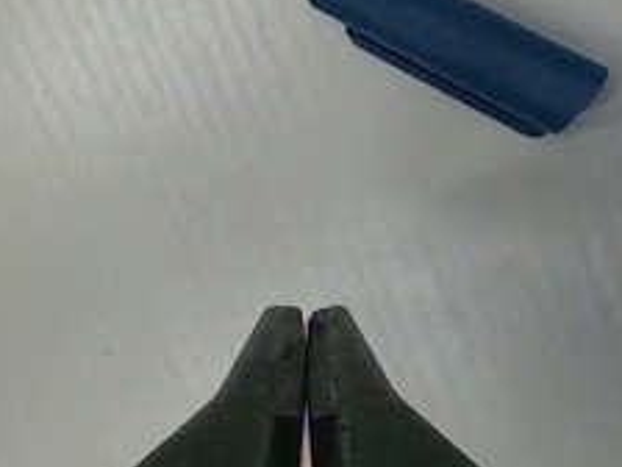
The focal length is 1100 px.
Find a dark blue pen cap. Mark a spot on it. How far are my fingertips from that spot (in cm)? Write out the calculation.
Where the fingertips would meet: pixel (306, 330), depth ≈ 15.0 cm
Dark blue pen cap: pixel (509, 73), depth ≈ 14.6 cm
Forward = object depth - fingertip depth = 14.6 - 15.0 = -0.4 cm
Right of the fingertips ≈ 2.7 cm
Down from the fingertips ≈ -3.5 cm
Total distance = √(forward² + right² + down²) = √((-0.4)² + 2.7² + (-3.5)²) = 4.4 cm
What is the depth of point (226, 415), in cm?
10.2
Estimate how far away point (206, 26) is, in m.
0.168
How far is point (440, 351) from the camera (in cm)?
17.5
